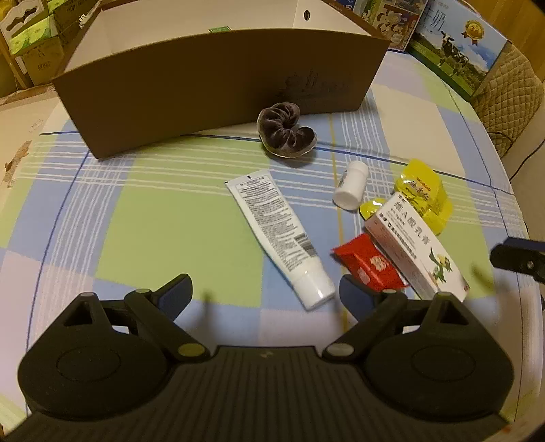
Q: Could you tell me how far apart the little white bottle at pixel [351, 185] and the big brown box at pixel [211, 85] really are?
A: 16.1 centimetres
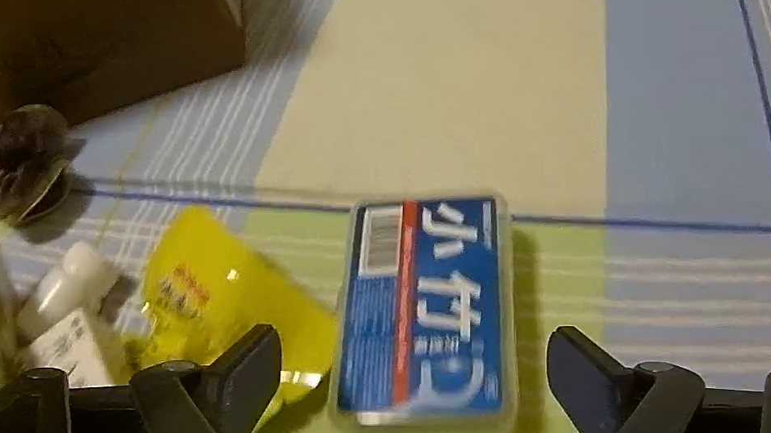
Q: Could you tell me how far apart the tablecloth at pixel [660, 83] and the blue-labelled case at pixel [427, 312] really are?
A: 15.7 centimetres
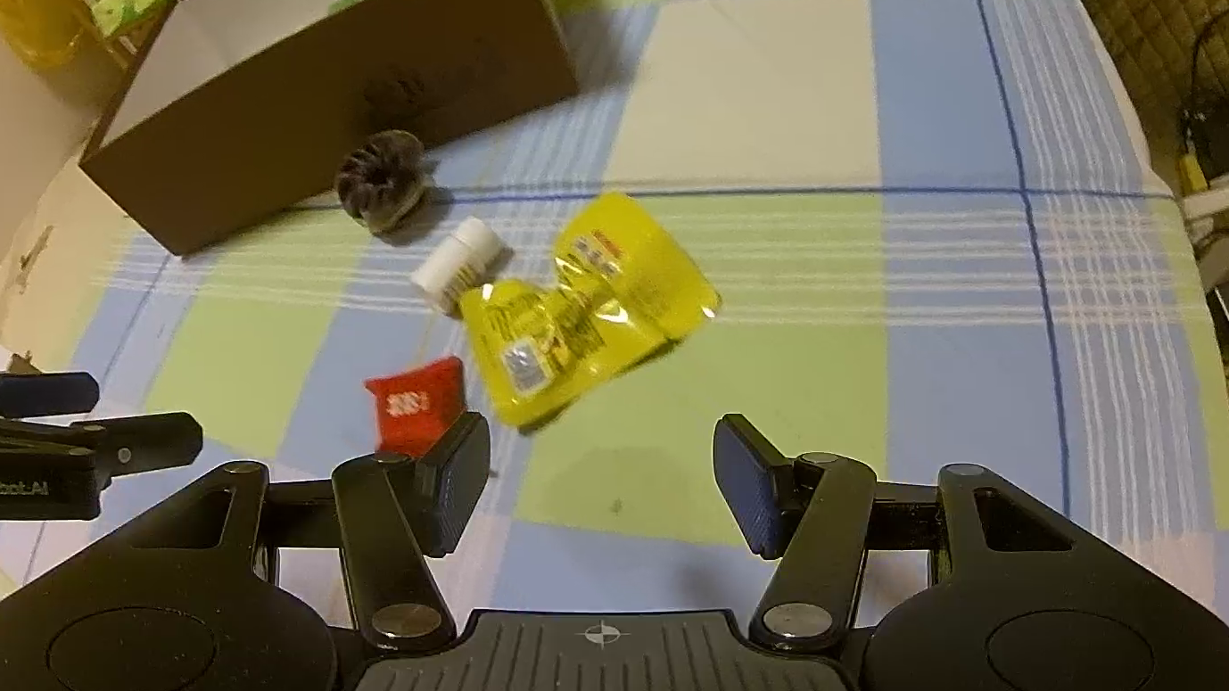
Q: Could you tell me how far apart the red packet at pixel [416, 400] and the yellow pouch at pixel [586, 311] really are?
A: 8.6 centimetres
